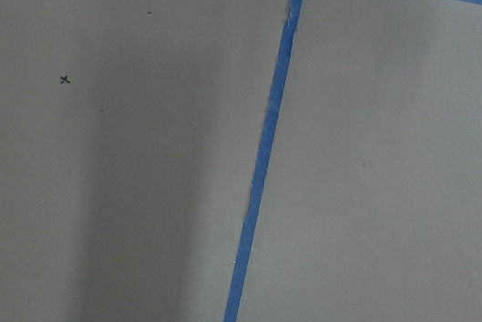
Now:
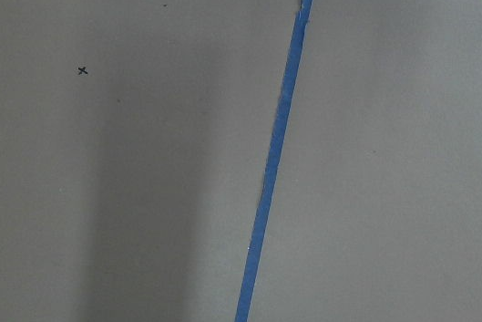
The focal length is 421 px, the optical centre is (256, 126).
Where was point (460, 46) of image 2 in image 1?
[453, 56]
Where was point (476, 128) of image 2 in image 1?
[469, 140]
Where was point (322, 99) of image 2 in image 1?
[310, 110]
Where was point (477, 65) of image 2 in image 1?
[471, 76]
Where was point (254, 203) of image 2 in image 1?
[241, 216]
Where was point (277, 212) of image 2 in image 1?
[264, 225]
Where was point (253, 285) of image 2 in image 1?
[239, 299]
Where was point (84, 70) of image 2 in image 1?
[66, 79]
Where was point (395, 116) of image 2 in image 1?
[386, 128]
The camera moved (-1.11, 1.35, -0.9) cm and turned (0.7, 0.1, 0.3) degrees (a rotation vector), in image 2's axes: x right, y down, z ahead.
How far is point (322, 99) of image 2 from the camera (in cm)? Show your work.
Same point in image 1: (310, 110)
Lens distortion: small
Without the rotation = (310, 110) rotated by (-0.7, -0.1, -0.3) degrees = (309, 115)
Shift in y = 115 − 99 = 16 px
Pixels from centre = 115 − 126 = -11 px
Depth = (focal length × move down − pixels from centre × move ahead) / shift = (421 × 1.35 − (-11) × (-0.9)) / 16 = (568.35 − 9.9) / 16 = 558.45 / 16 = 34.9 cm
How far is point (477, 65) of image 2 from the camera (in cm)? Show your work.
Same point in image 1: (471, 76)
Lens distortion: small
Without the rotation = (471, 76) rotated by (-0.7, -0.1, -0.3) degrees = (470, 80)
Shift in y = 80 − 65 = 15 px
Pixels from centre = 80 − 126 = -46 px
Depth = (focal length × move down − pixels from centre × move ahead) / shift = (421 × 1.35 − (-46) × (-0.9)) / 15 = (568.35 − 41.4) / 15 = 526.95 / 15 = 35.1 cm
